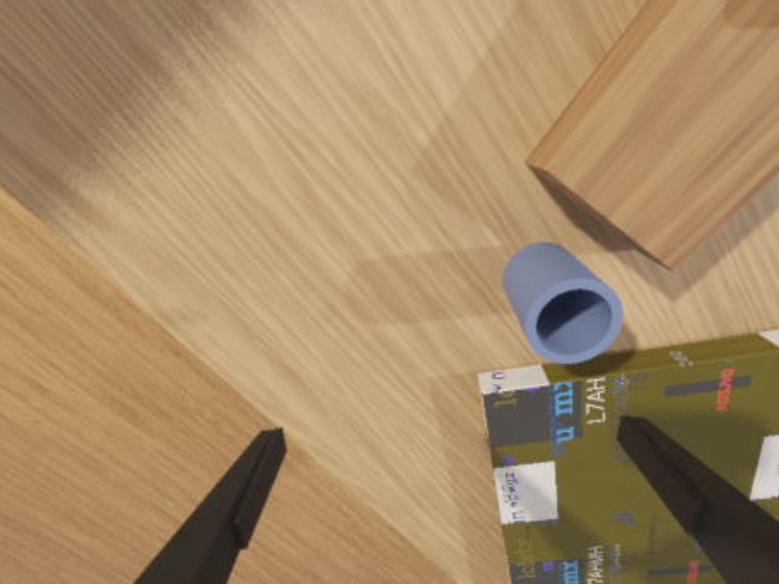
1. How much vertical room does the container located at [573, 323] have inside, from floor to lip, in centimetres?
4.8 centimetres
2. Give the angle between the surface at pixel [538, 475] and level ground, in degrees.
0°
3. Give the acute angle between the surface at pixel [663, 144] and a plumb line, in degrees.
90°
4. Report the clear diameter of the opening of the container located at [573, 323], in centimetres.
3.2 centimetres
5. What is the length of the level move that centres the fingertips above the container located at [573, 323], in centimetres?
5.6 centimetres
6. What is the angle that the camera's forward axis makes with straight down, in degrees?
23°
